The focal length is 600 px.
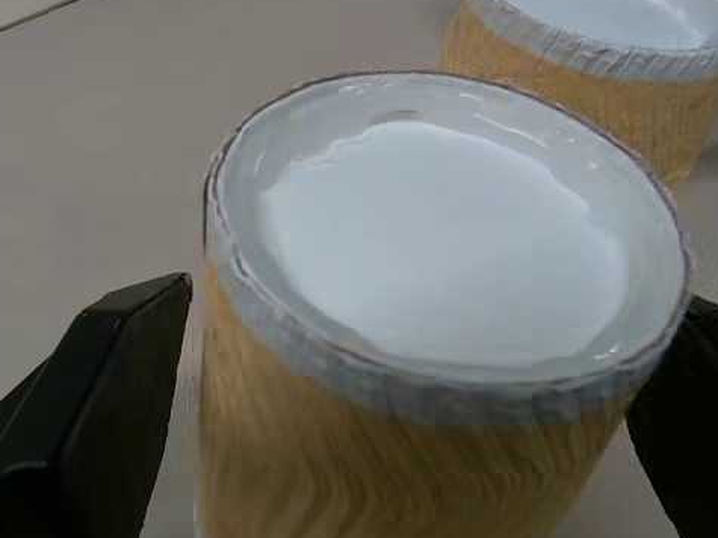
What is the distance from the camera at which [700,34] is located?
0.11 m

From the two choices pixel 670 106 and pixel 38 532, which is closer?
pixel 38 532

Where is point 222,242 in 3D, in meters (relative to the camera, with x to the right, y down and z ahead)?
(-0.014, -0.003, 0.062)

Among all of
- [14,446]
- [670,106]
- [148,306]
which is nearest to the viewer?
[14,446]

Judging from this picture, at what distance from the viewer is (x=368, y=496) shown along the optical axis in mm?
63

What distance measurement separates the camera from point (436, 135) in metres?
0.08

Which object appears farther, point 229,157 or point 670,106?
point 670,106

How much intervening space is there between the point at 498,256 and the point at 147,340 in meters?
0.05

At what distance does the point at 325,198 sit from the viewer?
0.07 meters

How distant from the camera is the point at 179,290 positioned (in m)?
0.09

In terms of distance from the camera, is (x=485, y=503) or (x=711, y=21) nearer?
(x=485, y=503)

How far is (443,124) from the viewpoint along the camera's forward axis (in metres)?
0.08

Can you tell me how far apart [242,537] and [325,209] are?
4.4 cm

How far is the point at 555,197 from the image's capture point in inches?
2.98

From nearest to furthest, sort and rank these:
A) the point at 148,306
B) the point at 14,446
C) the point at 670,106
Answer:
the point at 14,446
the point at 148,306
the point at 670,106

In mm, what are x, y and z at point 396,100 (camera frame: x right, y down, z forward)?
(5, -24, 84)

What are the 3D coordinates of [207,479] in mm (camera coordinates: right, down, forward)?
(-21, 29, 81)

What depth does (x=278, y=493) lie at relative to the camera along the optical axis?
67 millimetres

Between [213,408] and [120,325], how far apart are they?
15 mm

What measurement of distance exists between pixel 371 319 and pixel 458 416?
1.2 centimetres

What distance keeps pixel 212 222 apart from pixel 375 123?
0.096ft

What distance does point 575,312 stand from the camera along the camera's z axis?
0.207 ft

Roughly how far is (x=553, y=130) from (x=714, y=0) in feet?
0.23
